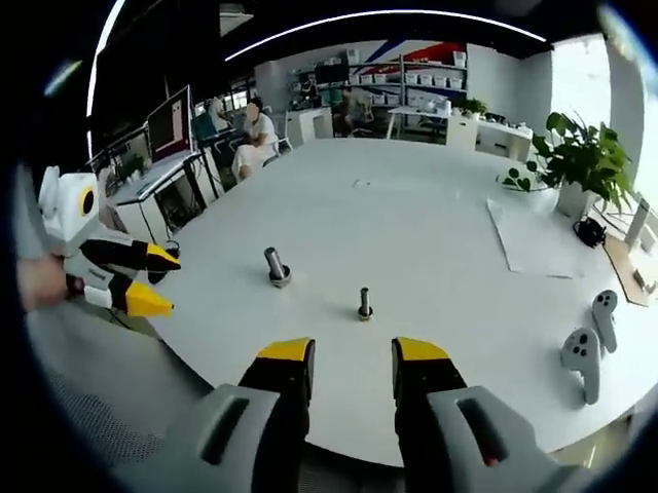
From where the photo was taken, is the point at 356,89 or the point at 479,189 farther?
the point at 356,89

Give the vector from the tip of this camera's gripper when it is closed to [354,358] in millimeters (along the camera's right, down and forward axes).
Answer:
(1, 84, 112)

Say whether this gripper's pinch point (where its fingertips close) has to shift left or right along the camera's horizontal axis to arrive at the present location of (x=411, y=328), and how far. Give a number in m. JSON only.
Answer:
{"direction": "right", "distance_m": 0.078}

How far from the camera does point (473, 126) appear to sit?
7.348ft

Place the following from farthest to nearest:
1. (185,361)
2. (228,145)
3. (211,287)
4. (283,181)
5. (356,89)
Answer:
1. (356,89)
2. (228,145)
3. (283,181)
4. (211,287)
5. (185,361)

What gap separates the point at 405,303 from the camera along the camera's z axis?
0.297 m

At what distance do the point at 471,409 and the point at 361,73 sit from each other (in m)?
6.517

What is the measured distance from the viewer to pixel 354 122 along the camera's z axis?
15.436 feet

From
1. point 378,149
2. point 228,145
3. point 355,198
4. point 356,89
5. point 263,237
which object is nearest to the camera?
point 263,237

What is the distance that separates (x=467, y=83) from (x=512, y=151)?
2.582 m

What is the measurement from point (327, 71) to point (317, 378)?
4.915 m

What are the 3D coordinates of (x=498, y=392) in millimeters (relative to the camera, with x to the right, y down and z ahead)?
(189, 182, 169)

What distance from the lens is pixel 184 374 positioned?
8.51 inches

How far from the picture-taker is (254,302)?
318mm

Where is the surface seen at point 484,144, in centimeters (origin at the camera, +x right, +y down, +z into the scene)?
(313.5, -226.0, 373.6)

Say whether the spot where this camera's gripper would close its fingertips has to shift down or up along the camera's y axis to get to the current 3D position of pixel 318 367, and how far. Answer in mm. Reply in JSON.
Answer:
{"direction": "down", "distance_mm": 94}

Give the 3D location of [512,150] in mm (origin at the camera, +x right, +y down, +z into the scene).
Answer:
(2785, -1574, 2544)

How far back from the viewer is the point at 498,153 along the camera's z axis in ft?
11.628

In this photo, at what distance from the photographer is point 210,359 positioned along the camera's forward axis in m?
0.236

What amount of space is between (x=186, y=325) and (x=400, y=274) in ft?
1.231

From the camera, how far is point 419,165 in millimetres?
717

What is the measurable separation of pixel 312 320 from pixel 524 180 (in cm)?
70.6

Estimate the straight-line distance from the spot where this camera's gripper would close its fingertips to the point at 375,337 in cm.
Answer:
15.0

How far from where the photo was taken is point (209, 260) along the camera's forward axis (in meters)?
0.406

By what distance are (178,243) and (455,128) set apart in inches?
125.14

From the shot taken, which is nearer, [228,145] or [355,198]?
[355,198]

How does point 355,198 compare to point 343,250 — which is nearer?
point 343,250
